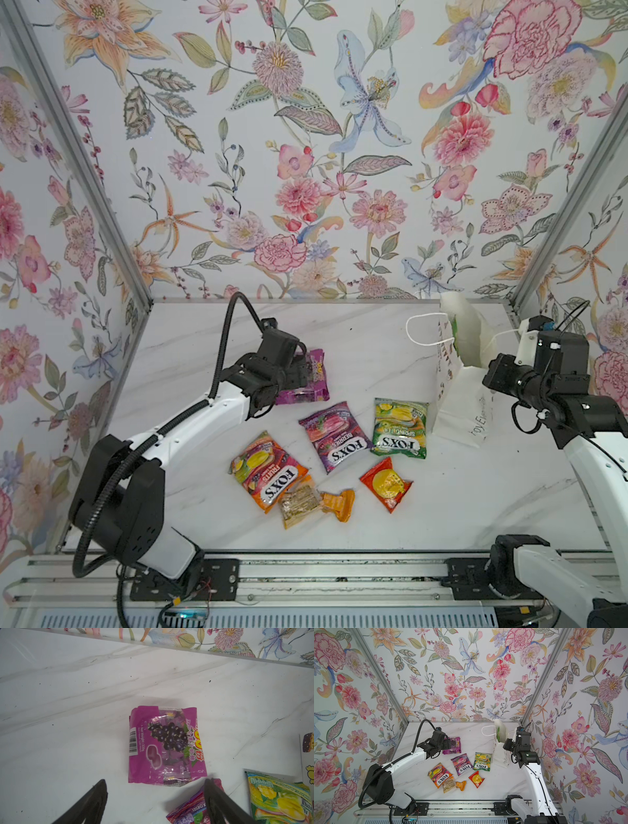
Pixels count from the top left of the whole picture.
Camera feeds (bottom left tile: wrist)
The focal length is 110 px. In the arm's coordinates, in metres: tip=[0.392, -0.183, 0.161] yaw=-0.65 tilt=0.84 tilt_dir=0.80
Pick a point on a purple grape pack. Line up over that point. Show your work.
Purple grape pack: pixel (166, 743)
Spot straight below the gripper: (148, 777)
Gap right in the picture ≈ 0.031 m
Gap up in the picture ≈ 0.052 m
Picture right, in the arm's axes = (cos(yaw), sin(yaw)) = (cos(-0.65), sin(-0.65)) = (0.796, -0.605)
Picture up, in the arm's axes = (-sin(yaw), cos(yaw)) = (0.605, 0.796)
Move = gap right * picture right + gap up * picture up = 0.031 * (0.796, -0.605) + 0.052 * (0.605, 0.796) = (0.056, 0.023) m
Target = tip + move = (0.392, -0.183) + (0.056, 0.023) = (0.448, -0.160) m
Distance to move = sqrt(0.056^2 + 0.023^2) = 0.061 m
Lined up to begin with (within 0.02 m)? 0.061 >= 0.02, so no
